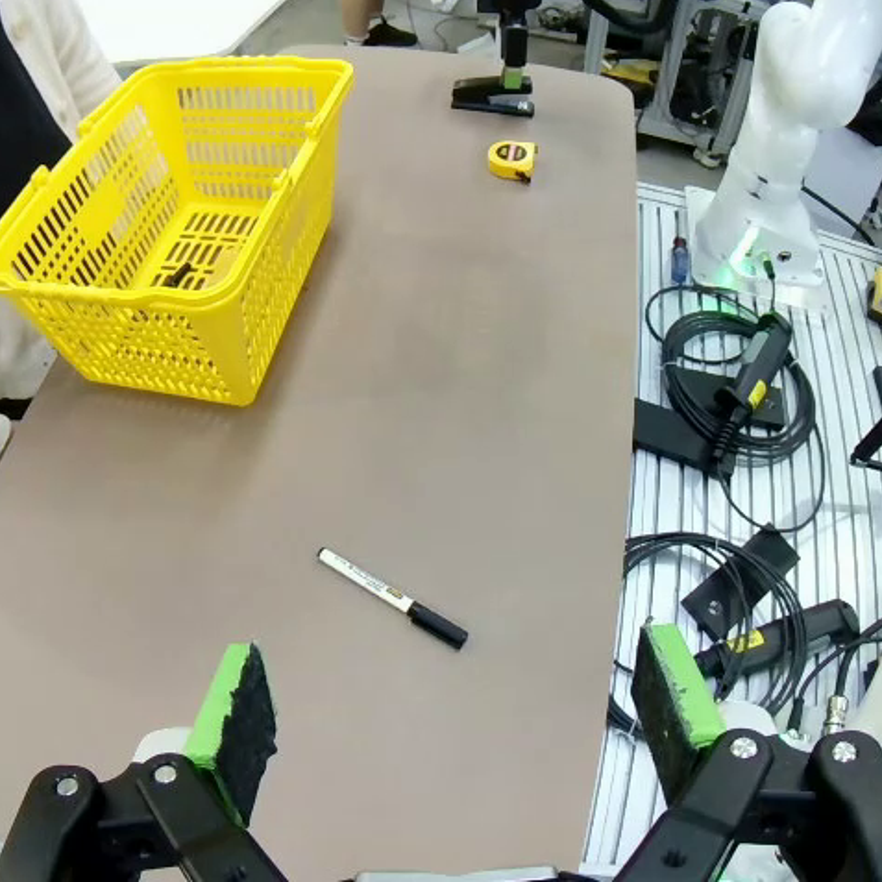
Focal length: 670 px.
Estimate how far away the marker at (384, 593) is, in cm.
53.8
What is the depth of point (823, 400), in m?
0.809
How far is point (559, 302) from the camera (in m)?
0.685
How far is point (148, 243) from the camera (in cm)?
69.5
